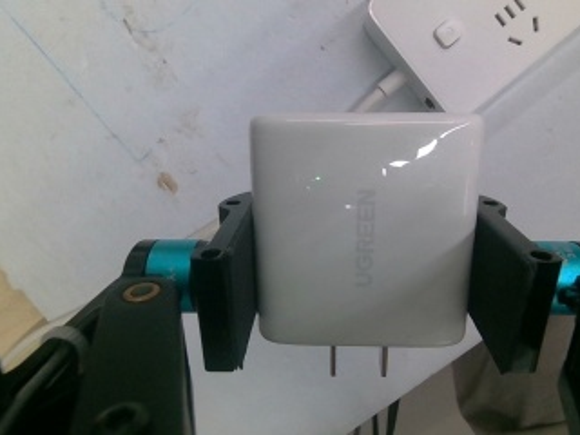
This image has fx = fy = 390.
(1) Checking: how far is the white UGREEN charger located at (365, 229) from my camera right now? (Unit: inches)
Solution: 3.6 inches.
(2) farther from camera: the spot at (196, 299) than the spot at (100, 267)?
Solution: No.
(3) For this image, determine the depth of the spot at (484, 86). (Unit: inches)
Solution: 8.3 inches.
